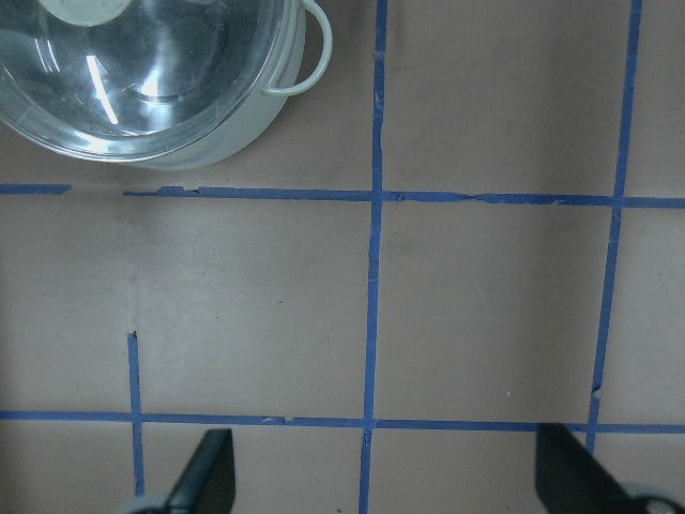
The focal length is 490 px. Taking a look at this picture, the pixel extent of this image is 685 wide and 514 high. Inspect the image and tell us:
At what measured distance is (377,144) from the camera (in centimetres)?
47.8

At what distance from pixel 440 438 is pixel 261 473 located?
0.640ft

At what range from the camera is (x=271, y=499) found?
1.756ft

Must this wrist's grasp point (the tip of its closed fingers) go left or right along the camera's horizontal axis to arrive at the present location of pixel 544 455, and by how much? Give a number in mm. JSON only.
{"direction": "right", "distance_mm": 44}

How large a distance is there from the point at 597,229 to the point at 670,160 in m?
0.10

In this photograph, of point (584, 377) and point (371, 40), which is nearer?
point (371, 40)

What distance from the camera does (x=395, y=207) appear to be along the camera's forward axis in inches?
19.16

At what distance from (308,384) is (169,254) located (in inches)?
7.66

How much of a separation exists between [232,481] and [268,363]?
373mm

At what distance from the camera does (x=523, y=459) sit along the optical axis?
1.730 ft

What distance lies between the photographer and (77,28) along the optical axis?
38.7 centimetres

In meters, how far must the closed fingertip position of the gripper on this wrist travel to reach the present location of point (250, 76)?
0.27

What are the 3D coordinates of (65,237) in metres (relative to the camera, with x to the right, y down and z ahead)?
(-0.283, -0.017, 0.493)

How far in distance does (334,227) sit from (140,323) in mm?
222

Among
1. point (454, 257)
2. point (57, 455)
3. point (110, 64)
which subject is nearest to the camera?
point (110, 64)

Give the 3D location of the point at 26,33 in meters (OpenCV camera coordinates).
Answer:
(-0.240, -0.164, 0.365)

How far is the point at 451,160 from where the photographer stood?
18.88 inches

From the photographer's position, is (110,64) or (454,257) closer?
(110,64)

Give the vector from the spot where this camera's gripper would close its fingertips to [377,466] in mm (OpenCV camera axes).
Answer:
(19, 167, 369)

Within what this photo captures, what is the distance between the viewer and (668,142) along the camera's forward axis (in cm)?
47.6

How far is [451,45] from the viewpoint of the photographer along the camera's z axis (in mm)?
464

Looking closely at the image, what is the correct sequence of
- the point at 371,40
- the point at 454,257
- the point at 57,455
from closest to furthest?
the point at 371,40
the point at 454,257
the point at 57,455

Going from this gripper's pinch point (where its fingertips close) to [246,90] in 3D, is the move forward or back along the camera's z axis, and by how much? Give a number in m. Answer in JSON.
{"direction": "forward", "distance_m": 0.186}

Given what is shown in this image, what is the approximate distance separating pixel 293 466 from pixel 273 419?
5.7 cm

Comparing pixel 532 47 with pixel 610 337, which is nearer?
pixel 532 47

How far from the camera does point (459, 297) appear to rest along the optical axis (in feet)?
1.64

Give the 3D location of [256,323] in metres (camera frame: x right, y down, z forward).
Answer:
(-0.095, 0.072, 0.505)
